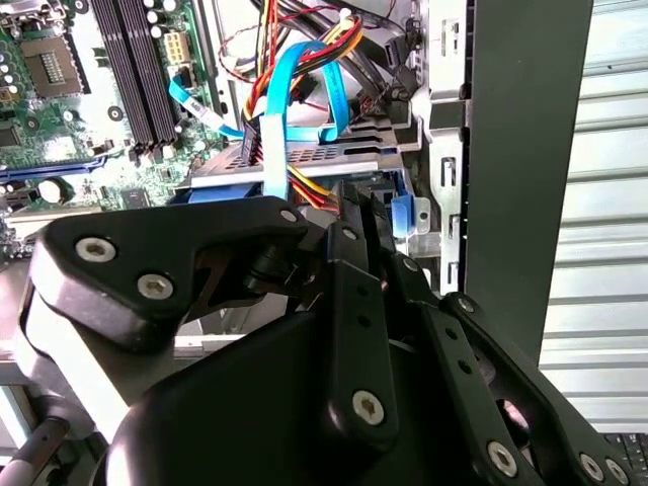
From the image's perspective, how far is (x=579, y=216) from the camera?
33.0 centimetres

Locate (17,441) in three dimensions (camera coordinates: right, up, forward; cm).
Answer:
(-37.2, -24.5, 48.4)

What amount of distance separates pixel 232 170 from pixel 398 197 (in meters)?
0.08

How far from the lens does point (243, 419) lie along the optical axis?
0.203 feet

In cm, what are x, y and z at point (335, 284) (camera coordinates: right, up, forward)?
(0.3, -1.0, 9.2)

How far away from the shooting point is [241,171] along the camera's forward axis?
191mm

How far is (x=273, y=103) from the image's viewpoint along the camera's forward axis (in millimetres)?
157

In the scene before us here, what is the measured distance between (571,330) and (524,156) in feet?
1.03

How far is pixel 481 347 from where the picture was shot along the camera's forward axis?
108mm

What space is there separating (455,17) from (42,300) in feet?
0.45

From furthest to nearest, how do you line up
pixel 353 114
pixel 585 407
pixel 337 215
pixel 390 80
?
pixel 585 407 → pixel 353 114 → pixel 390 80 → pixel 337 215

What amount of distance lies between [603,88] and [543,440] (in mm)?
296

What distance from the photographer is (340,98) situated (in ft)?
0.65

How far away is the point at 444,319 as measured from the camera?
10.1cm

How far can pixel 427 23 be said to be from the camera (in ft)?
0.45

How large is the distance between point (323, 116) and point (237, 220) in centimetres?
21.0

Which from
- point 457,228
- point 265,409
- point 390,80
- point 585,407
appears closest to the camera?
point 265,409

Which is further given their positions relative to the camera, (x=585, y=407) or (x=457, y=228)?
(x=585, y=407)

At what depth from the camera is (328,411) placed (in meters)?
0.06

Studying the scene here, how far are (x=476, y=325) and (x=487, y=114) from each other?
74 mm

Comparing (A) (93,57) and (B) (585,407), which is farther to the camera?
(B) (585,407)

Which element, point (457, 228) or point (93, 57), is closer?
point (457, 228)

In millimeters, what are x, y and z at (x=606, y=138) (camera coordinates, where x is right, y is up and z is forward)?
(215, 78, 300)
